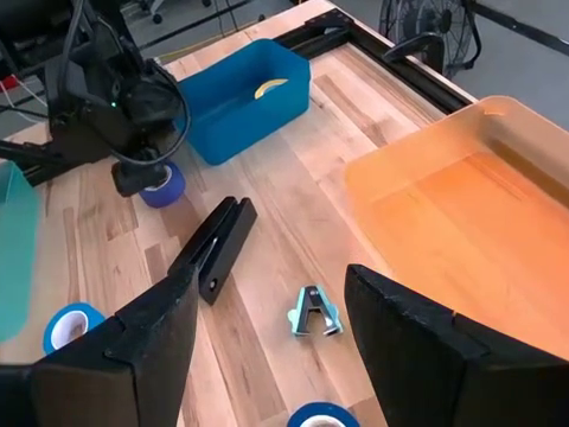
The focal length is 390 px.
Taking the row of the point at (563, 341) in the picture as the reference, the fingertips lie above it.
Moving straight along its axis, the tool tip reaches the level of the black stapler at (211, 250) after 27.4cm.
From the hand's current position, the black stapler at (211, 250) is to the left.
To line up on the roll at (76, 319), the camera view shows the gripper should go down.
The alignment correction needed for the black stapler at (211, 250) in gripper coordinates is 4.2cm to the left and 12.5cm down.
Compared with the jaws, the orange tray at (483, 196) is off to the right.
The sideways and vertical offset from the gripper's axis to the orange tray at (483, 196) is 23.8cm to the right and 6.5cm down.
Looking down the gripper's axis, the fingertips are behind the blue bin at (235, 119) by 40.7cm.
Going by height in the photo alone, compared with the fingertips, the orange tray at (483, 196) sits higher.
